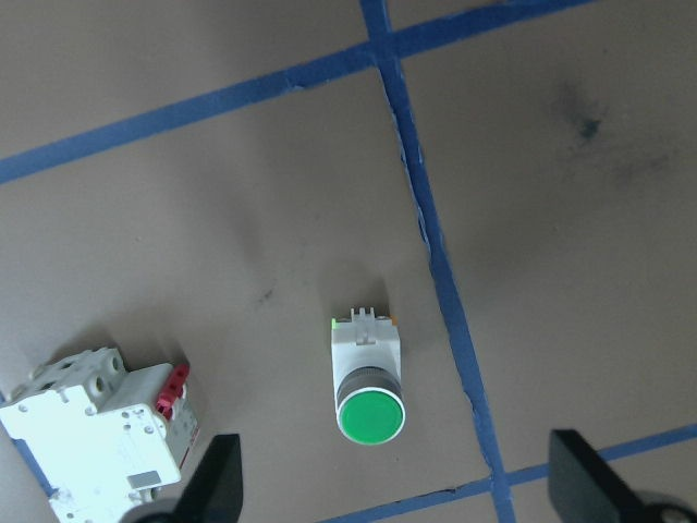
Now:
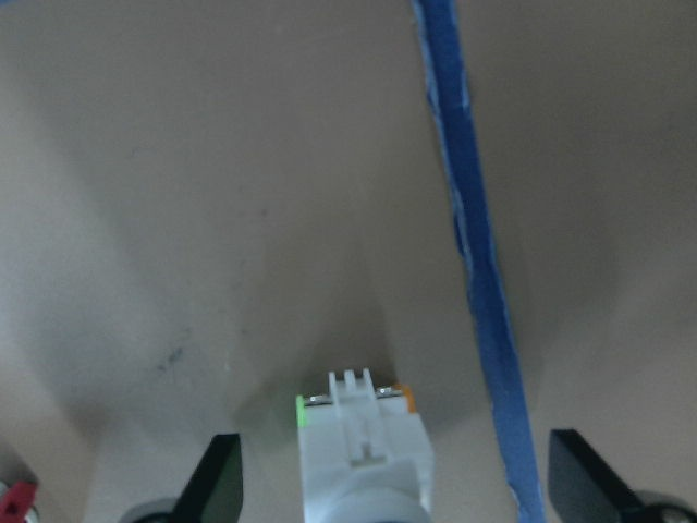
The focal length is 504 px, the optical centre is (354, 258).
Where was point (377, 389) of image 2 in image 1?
[376, 316]
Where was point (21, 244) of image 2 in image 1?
[196, 232]
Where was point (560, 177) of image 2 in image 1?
[478, 199]
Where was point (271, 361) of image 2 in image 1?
[319, 300]
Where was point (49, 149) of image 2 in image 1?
[214, 185]
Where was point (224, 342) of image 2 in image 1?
[294, 288]
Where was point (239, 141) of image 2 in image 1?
[304, 181]
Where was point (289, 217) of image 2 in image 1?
[329, 220]
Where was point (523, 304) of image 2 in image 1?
[463, 272]
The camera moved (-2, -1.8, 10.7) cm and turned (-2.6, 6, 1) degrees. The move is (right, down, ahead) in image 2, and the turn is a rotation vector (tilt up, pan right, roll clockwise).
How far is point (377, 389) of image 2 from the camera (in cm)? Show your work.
Match in image 1: (376, 316)
Lens distortion: small
With the camera's turn undone = (376, 316) rotated by (2.6, -6, -1) degrees = (324, 293)
Parallax in y = 293 - 389 = -96 px
Pixels from centre = 293 - 258 = 35 px
Depth = (focal length · move down - pixels from centre · move ahead) / parallax = (504 · (-1.8) - 35 · 10.7) / (-96) = (-907.2 - 374.5) / (-96) = -1281.7 / (-96) = 13.4 cm
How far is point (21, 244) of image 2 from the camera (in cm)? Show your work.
Match in image 1: (196, 232)
Lens distortion: small
With the camera's turn undone = (196, 232) rotated by (2.6, -6, -1) degrees = (135, 211)
Parallax in x = 135 - 21 = 114 px
Pixels from centre = 135 - 354 = -219 px
Depth = (focal length · move right - pixels from centre · move ahead) / parallax = (504 · (-2) - (-219) · 10.7) / 114 = (-1008 - (-2343.3)) / 114 = 1335.3 / 114 = 11.7 cm
